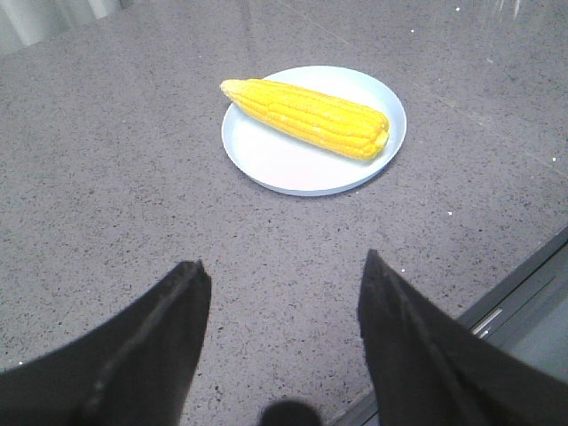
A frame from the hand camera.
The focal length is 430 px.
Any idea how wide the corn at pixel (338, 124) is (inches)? 1.8 in.
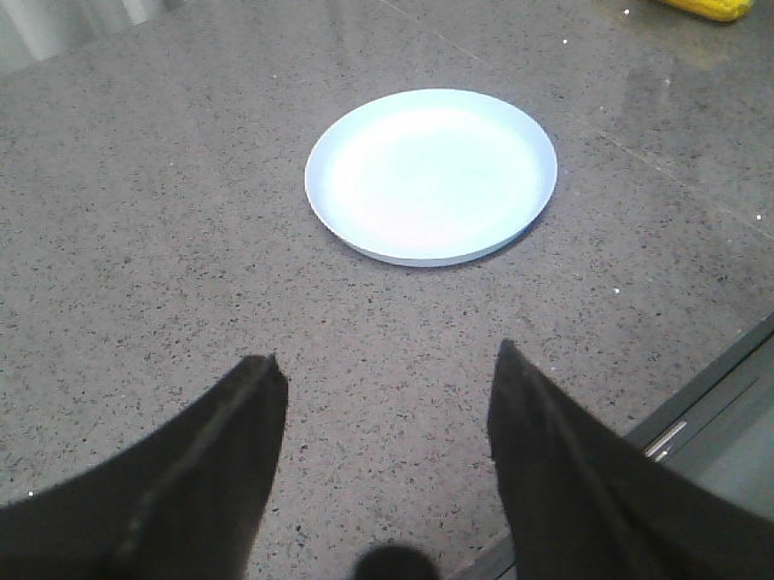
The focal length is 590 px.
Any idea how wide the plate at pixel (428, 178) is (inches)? 7.1 in.
